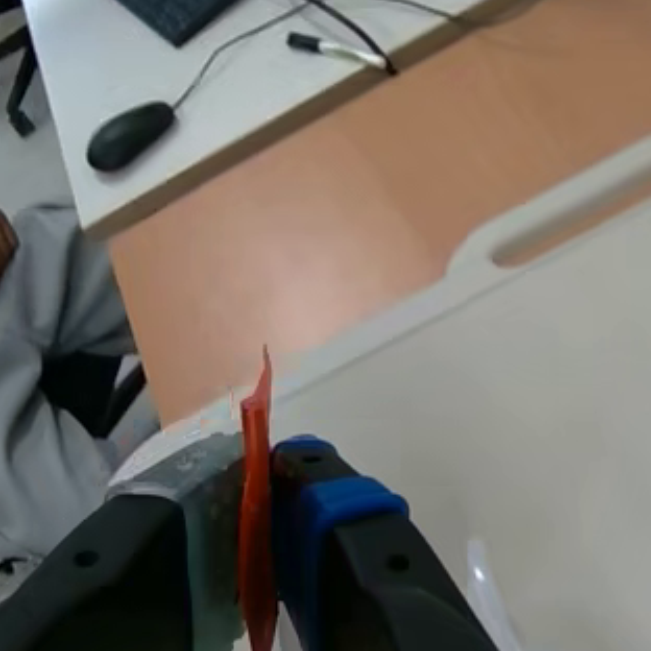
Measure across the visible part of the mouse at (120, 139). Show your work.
Real span ≈ 10.6 cm
Endpoints: (90, 165), (165, 102)
Apparent span = √((165 - 90)² + (165 - 102)²) = 98 px
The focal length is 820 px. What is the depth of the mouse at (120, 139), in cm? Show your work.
Depth = focal length · real span / apparent span = 820 · 10.6 / 98 = 88.7 cm
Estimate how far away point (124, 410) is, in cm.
128.5
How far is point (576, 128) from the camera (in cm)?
68.8
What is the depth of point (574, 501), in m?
0.294
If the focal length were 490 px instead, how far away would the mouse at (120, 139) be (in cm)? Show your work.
Depth = focal length · real span / apparent span = 490 · 10.6 / 98 = 53.0 cm
